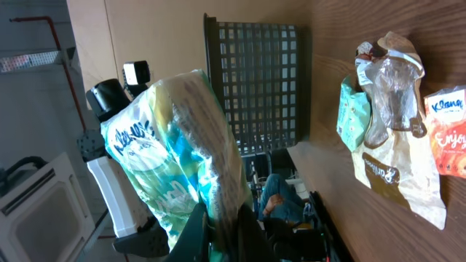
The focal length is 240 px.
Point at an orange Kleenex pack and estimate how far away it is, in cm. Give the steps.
Position in the image: (445, 106)
Opposite edges: (445, 89), (445, 174)
Span in the image = 174 - 89 = 85 px
Real span: about 7.8 cm
Distance = focal length * real span / span in the image = 240 * 7.8 / 85 = 22.0 cm
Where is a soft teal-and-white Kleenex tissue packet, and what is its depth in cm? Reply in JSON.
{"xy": [354, 105], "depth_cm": 35.5}
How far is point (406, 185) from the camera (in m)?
0.273
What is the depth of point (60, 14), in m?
2.657
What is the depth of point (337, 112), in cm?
49.3
